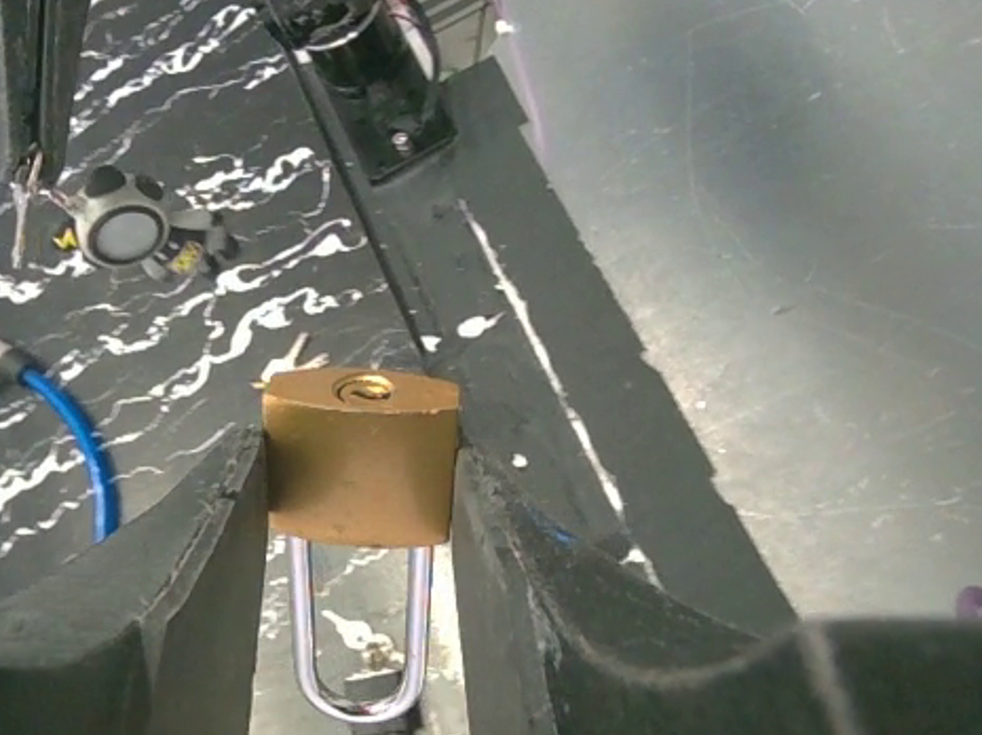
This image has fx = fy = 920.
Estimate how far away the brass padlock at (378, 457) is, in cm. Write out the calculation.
Real size ≈ 2.8 cm
Edge pixels: (266, 453), (454, 461)
Size in pixels = √((454 − 266)² + (461 − 453)²) = 188 px
Depth = focal length × real size / size in pixels = 920 × 2.8 / 188 = 13.7 cm
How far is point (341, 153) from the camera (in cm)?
65.2
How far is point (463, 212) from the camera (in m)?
0.60
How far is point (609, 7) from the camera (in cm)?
61.6
